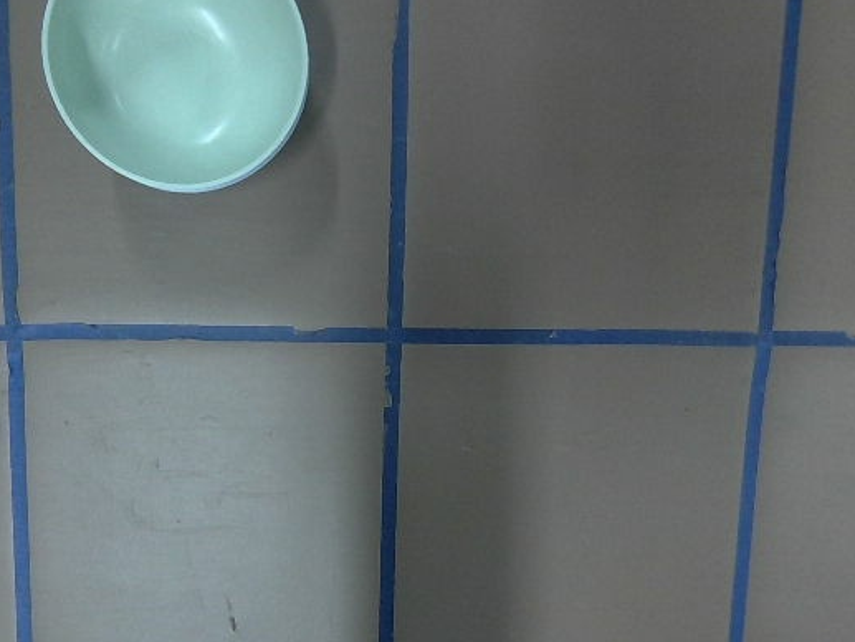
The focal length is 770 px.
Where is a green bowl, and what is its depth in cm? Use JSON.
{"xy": [176, 85], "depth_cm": 45.9}
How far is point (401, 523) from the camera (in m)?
0.509
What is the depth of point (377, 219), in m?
0.483
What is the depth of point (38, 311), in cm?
48.4
